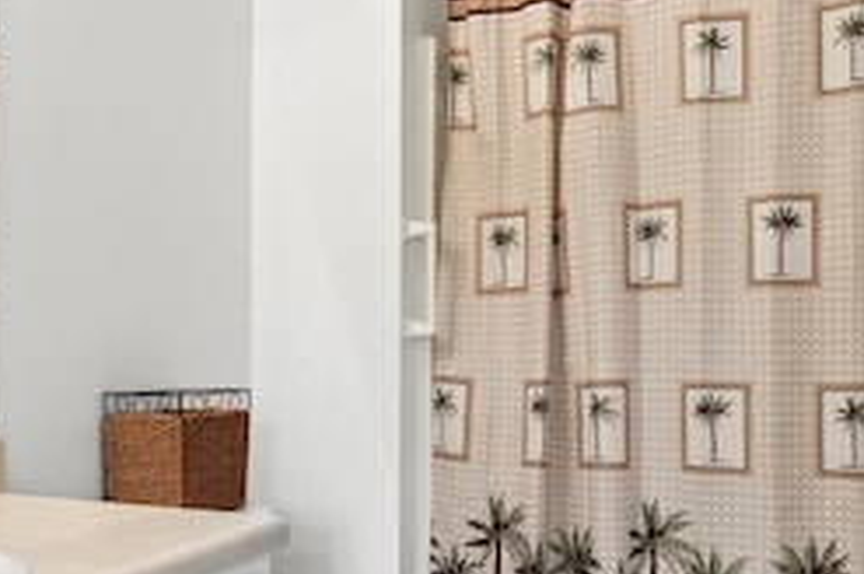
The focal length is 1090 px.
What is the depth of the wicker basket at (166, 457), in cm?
208.8
